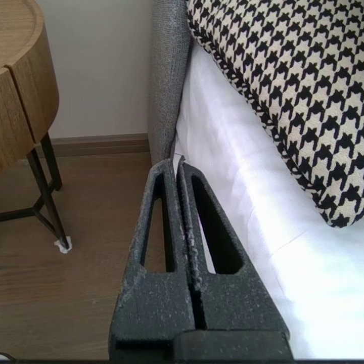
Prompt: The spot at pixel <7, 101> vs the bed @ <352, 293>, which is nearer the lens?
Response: the bed @ <352, 293>

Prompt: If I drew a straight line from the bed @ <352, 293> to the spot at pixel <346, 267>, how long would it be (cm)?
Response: about 2 cm

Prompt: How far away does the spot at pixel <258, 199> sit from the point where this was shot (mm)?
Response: about 273 mm

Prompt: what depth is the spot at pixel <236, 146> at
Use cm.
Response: about 31 cm

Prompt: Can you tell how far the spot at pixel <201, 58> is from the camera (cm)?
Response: about 45 cm

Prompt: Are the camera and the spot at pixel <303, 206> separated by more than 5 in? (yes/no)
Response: yes

